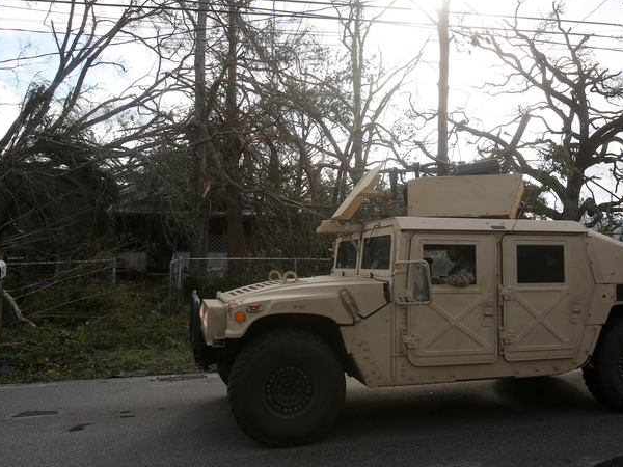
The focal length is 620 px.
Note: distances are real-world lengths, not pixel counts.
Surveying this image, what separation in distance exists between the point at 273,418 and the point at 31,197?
941 centimetres

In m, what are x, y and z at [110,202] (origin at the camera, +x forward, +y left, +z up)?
(13.85, 4.28, 0.67)

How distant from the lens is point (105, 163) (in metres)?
13.8

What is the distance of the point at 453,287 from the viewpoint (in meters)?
5.53

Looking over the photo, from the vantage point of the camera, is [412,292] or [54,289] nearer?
[412,292]

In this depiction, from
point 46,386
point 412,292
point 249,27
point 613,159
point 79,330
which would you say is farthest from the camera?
point 613,159

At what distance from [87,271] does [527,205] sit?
34.2 feet

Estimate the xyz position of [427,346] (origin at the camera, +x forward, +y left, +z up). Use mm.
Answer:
(5417, -1021, -993)

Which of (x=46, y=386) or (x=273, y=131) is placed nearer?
(x=46, y=386)

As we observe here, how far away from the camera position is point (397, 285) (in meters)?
5.41

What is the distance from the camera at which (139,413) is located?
6.58 meters

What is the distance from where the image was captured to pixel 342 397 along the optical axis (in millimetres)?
5290

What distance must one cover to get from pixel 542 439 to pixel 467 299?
4.44 ft

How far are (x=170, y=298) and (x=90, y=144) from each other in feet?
12.9

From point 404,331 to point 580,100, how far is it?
17701 mm

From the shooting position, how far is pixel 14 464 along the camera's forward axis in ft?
16.8

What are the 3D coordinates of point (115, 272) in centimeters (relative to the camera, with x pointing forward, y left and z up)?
(1240, 372, -74)

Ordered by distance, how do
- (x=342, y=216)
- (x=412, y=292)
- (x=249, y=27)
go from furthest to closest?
(x=249, y=27), (x=342, y=216), (x=412, y=292)

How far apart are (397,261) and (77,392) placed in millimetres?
4504

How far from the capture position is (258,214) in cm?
1482

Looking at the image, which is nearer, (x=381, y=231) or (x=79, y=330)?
(x=381, y=231)

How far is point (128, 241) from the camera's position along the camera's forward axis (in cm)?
1311

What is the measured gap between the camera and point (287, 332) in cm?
533
